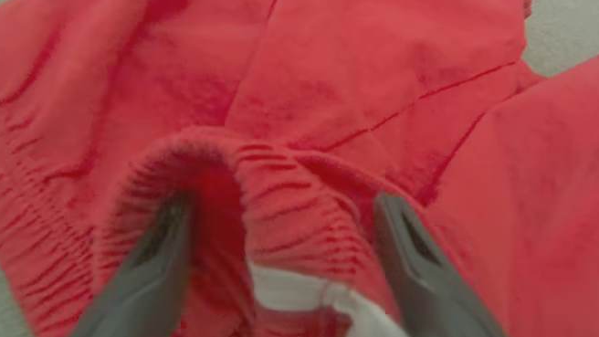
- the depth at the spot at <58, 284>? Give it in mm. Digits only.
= 98
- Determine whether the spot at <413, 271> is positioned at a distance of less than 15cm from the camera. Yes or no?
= Yes.
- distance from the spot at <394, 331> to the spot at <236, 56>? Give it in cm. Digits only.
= 9.3
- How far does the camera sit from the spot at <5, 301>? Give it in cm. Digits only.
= 9.7
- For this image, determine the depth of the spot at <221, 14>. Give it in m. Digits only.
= 0.150
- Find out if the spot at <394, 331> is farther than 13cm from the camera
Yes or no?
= No.
